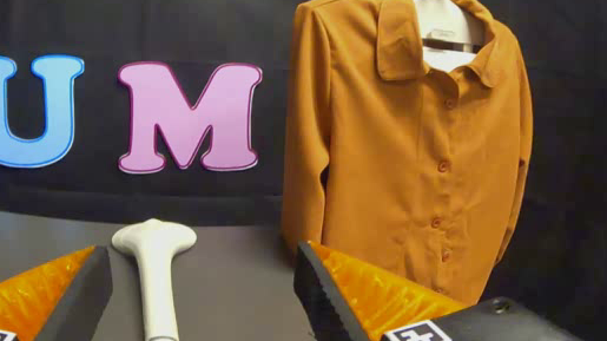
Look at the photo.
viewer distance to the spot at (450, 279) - 60.1 centimetres
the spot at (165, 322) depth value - 35.0 centimetres
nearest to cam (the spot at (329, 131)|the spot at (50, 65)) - the spot at (329, 131)
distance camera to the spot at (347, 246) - 52.3 centimetres
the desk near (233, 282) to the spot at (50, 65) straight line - 72.1 centimetres
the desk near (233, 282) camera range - 48.2 centimetres
